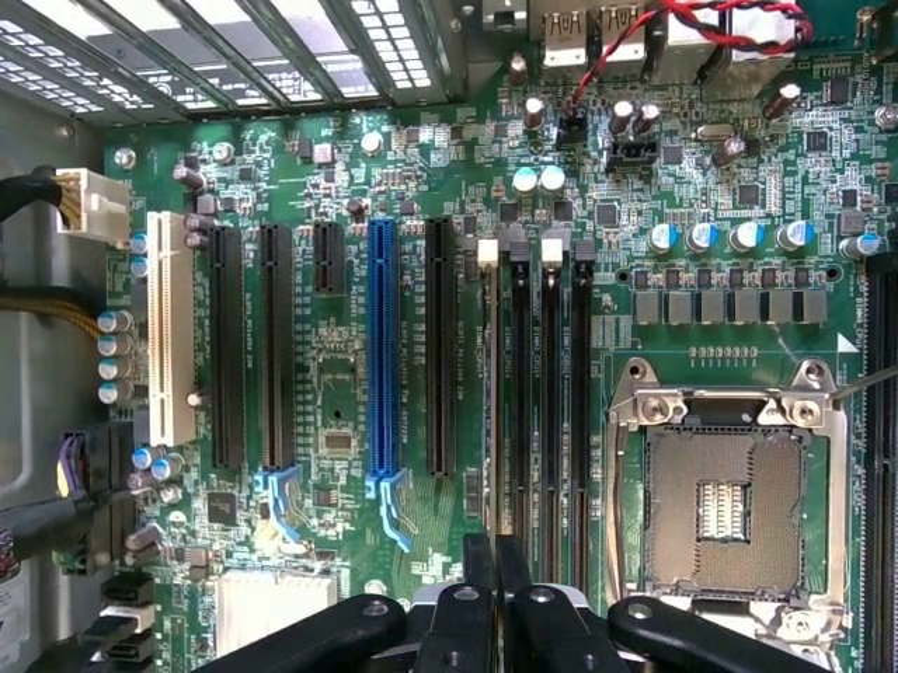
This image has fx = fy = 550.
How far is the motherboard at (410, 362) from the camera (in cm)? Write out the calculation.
True size: about 26.3 cm
Edge pixels: (135, 362), (865, 362)
Size in the image = 865 - 135 = 730 px
Depth = focal length * true size / size in the image = 550 * 26.3 / 730 = 19.8 cm
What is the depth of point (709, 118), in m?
0.185
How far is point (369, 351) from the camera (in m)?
0.198
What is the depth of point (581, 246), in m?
0.175
